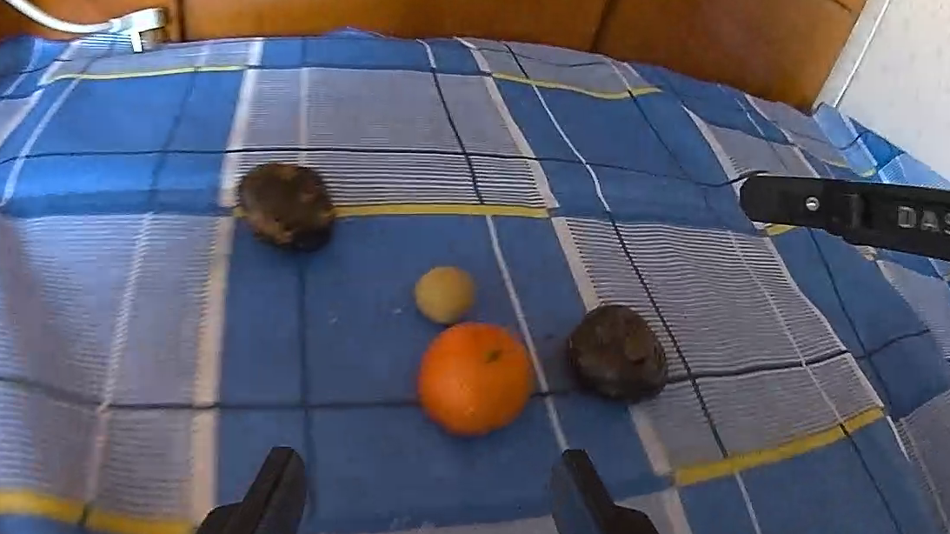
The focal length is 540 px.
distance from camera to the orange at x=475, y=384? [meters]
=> About 0.176 meters.
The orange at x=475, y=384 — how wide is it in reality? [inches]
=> About 1.6 inches.
